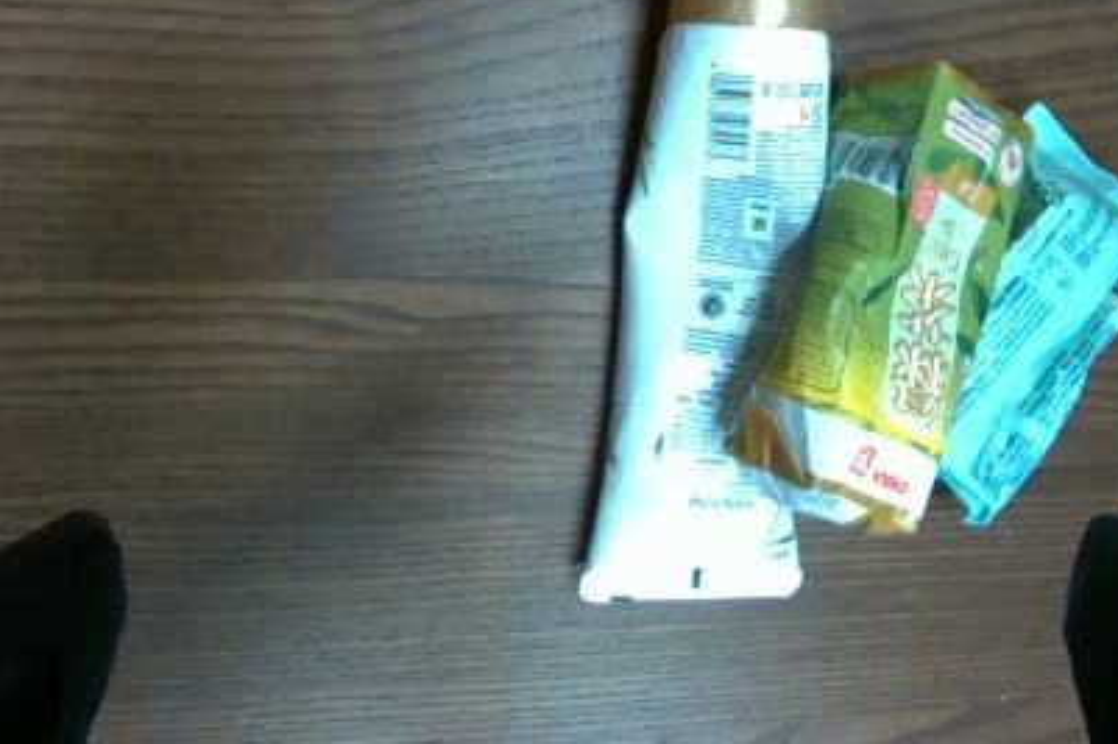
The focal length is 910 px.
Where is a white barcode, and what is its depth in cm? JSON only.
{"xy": [729, 90], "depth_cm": 25.8}
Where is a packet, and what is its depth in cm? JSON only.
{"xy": [851, 397], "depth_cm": 24.3}
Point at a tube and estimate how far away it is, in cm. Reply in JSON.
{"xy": [692, 539], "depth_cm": 28.6}
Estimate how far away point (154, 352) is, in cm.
27.6
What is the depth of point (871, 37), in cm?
30.5
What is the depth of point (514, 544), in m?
0.299
